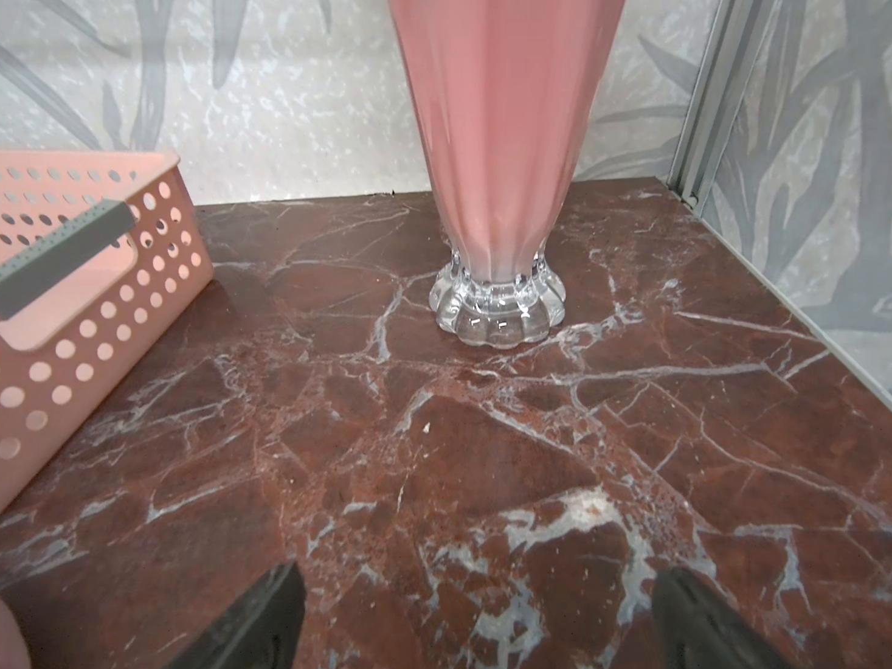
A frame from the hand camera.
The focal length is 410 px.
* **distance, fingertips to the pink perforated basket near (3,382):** 22.2 cm
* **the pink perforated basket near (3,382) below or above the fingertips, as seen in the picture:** above
